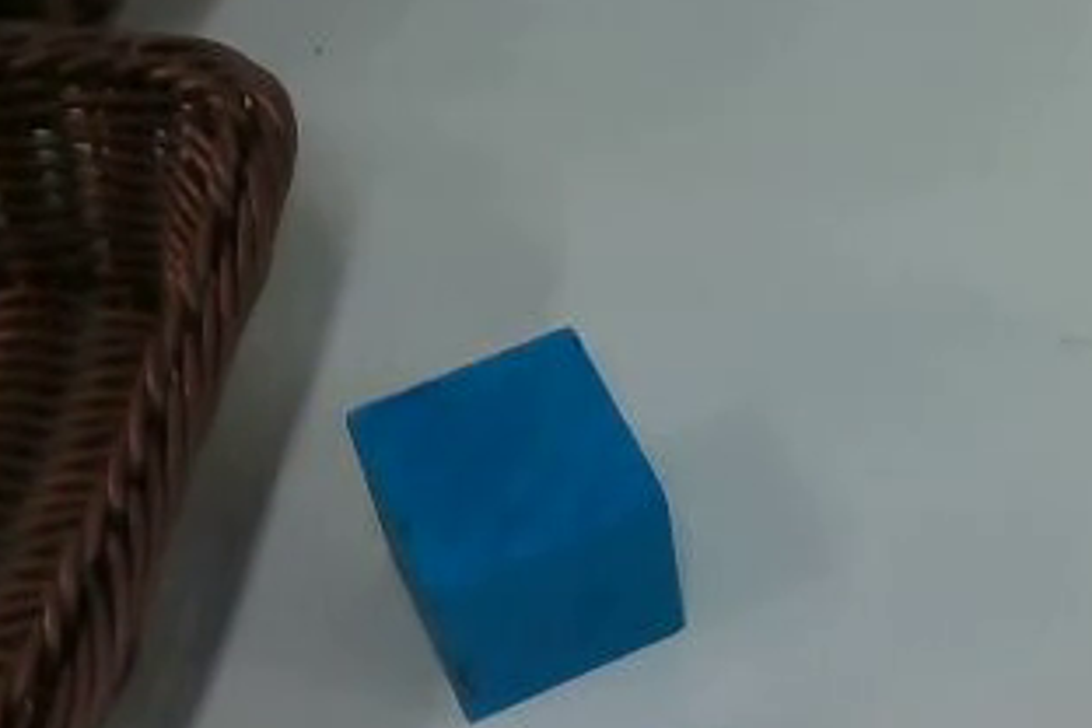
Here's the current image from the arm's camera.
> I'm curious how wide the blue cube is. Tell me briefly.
Approximately 5.1 centimetres.
